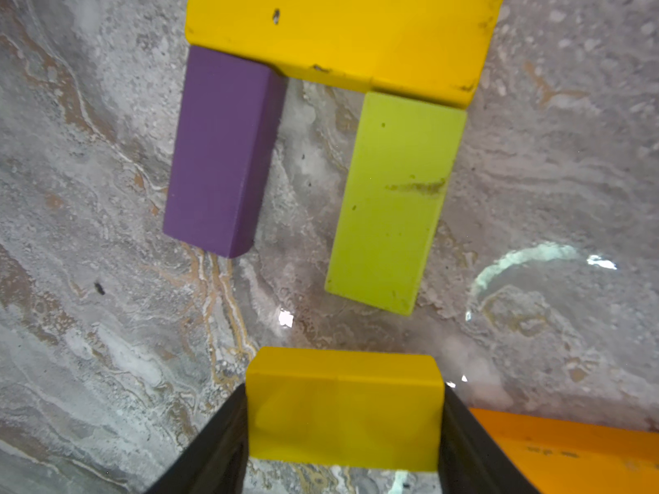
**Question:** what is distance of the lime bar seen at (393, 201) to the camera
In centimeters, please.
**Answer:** Looks like 8.4 cm.

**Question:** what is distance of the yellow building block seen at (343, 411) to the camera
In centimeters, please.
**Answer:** Looks like 8.4 cm.

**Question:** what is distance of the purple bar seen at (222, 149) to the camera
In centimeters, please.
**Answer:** Looks like 9.2 cm.

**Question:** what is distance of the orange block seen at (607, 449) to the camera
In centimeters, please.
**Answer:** Looks like 8.9 cm.

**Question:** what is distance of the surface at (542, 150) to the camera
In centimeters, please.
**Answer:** Looks like 8.6 cm.

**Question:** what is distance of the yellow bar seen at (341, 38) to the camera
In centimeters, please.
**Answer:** Looks like 7.8 cm.

